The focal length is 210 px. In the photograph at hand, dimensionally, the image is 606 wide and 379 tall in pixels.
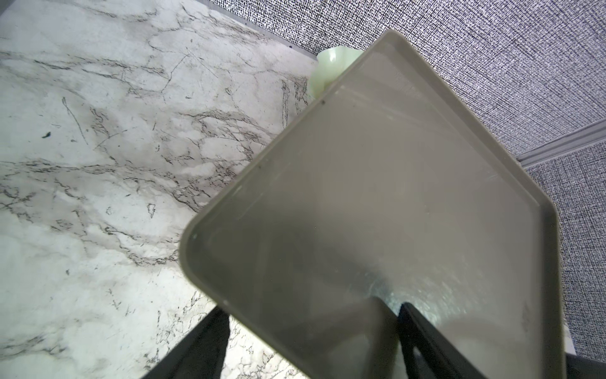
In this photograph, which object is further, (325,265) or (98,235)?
(98,235)

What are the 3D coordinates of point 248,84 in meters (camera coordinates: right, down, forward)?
(-0.096, -0.162, 0.341)

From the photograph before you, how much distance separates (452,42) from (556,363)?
1.647ft

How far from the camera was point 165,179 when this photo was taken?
0.834 feet

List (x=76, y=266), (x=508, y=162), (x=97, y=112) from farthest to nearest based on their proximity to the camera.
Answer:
(x=97, y=112) > (x=76, y=266) > (x=508, y=162)

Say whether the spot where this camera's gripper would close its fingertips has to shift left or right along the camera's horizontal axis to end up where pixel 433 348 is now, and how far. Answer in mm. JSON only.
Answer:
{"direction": "right", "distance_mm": 38}

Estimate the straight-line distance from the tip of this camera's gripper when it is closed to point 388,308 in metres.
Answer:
0.037

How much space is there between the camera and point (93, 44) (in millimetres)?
265

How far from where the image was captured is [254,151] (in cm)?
31.1

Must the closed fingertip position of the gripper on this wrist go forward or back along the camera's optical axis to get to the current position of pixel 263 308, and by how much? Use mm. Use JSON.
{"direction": "back", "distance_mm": 19}

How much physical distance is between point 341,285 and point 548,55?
65.8cm

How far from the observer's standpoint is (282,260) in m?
0.084

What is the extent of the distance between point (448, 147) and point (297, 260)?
132mm

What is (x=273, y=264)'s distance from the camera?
0.271 ft

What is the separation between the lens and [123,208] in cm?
23.0

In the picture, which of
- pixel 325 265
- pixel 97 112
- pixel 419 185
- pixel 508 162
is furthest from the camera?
pixel 97 112

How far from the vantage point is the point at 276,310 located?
0.256ft

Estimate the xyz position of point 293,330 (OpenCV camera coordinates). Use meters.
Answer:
(-0.005, 0.048, 0.078)

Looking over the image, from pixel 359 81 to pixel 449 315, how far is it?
0.435ft

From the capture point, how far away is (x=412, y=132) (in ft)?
0.447

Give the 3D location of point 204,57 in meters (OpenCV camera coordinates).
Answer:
(-0.159, -0.192, 0.322)

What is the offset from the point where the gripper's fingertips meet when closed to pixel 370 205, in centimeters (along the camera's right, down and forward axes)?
(3.1, -4.4, 1.2)

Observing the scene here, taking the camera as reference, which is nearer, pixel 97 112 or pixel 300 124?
pixel 300 124

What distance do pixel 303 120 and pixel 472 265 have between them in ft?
0.426

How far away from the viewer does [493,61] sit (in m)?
0.450

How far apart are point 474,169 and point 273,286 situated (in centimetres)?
16.3

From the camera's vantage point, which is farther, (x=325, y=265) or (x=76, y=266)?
(x=76, y=266)
